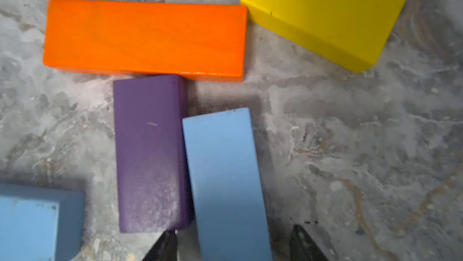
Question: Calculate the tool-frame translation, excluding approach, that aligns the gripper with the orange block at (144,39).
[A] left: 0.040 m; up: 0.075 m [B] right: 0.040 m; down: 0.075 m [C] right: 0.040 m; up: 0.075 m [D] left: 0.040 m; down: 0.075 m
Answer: A

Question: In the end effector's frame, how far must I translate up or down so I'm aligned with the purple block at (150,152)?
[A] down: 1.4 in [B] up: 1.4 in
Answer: B

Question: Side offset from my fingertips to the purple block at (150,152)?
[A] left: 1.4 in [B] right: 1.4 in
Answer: A

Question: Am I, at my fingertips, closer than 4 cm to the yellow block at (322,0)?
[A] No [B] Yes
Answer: A

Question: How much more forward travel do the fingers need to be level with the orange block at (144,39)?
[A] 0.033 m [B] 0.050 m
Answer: A

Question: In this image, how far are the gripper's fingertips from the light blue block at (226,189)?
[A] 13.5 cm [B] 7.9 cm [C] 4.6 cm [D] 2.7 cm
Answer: D

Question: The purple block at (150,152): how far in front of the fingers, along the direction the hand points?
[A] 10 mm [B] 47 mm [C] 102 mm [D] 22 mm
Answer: A

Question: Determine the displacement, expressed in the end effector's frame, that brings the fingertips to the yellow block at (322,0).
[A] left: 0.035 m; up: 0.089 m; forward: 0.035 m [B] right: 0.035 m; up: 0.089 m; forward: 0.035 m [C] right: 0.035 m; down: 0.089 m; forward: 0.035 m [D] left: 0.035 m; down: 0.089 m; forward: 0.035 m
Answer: B

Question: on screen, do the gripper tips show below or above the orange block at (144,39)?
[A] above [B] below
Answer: B

